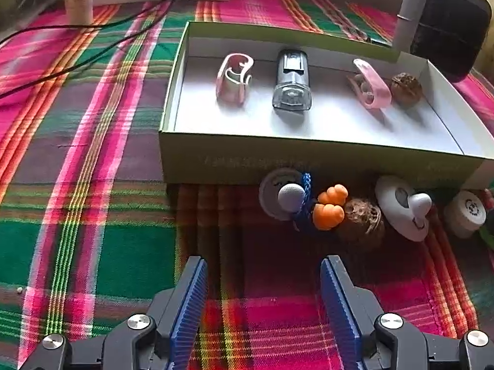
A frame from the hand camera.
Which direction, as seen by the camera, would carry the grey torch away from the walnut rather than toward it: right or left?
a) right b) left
b
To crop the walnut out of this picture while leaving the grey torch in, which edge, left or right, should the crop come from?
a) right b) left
a
